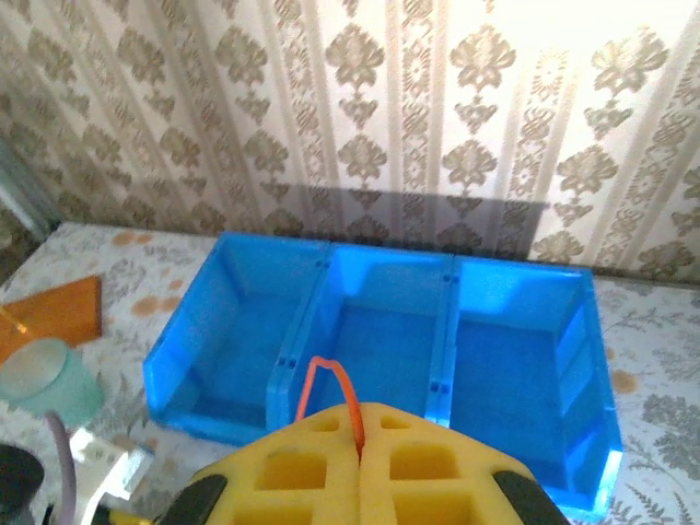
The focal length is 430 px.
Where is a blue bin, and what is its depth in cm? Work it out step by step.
Position in the image: (210, 363)
Edge pixels: (195, 435), (258, 237)
Apparent size = √((258 − 195)² + (435 − 237)²) = 208 px
Physical size ≈ 24.6 cm
Depth = focal length × physical size / apparent size = 430 × 24.6 / 208 = 50.9 cm
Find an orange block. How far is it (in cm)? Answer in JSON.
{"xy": [63, 312], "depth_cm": 63.1}
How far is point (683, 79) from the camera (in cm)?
42.7
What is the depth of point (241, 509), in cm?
5.6
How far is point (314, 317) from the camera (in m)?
0.47
